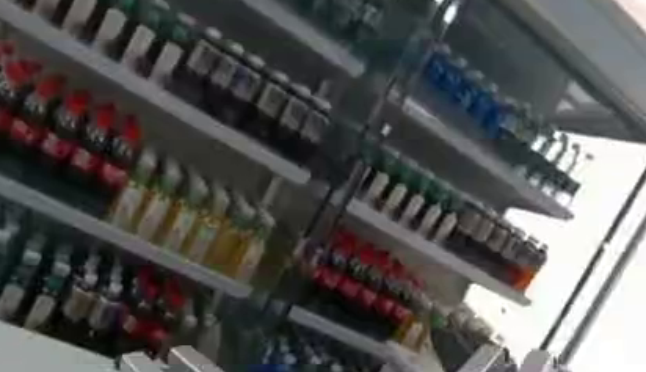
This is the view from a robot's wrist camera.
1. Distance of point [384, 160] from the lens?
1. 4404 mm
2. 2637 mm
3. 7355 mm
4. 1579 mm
4
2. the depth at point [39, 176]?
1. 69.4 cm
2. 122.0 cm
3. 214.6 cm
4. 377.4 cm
2
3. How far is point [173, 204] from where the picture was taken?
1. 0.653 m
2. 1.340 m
2
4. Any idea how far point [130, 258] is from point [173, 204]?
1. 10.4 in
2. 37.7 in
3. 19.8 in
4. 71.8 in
1
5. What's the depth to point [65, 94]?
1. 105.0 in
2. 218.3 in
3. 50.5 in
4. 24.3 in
3
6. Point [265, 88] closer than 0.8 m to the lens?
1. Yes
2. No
2
